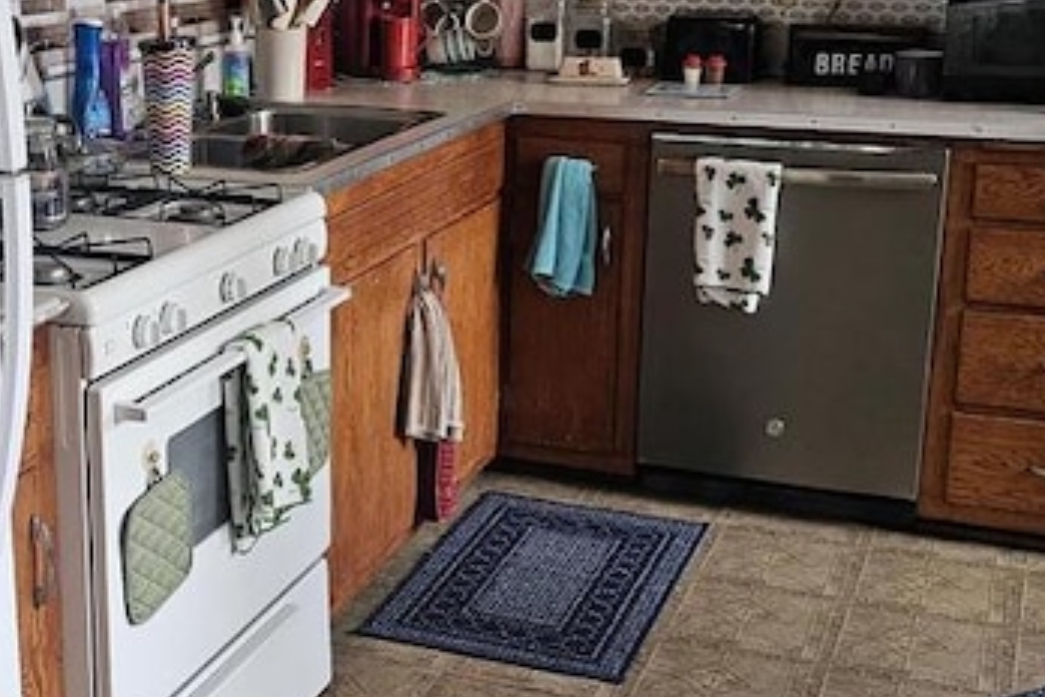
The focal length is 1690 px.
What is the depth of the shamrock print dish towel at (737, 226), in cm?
369.9
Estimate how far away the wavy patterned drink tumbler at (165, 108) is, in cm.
302.7
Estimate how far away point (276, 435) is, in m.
2.59
